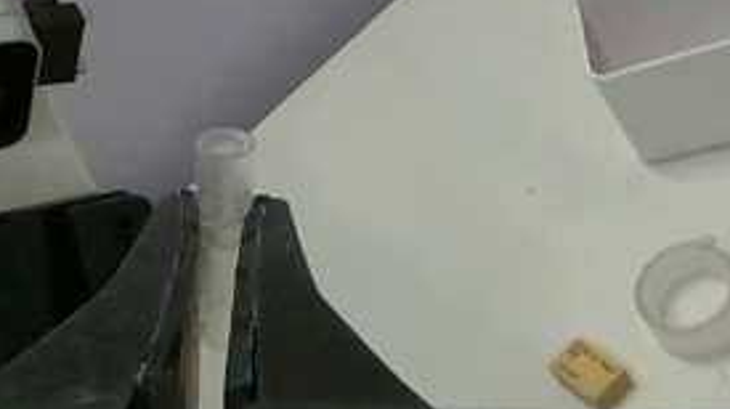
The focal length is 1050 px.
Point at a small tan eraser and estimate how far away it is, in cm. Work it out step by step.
Location: (582, 365)
Edge pixels: (565, 347), (617, 400)
Span in pixels = √((617 - 565)² + (400 - 347)²) = 74 px
Real span ≈ 3.3 cm
Distance = focal length × real span / span in pixels = 1050 × 3.3 / 74 = 46.8 cm
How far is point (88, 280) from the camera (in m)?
0.251
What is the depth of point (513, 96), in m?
0.674
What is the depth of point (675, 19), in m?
0.548
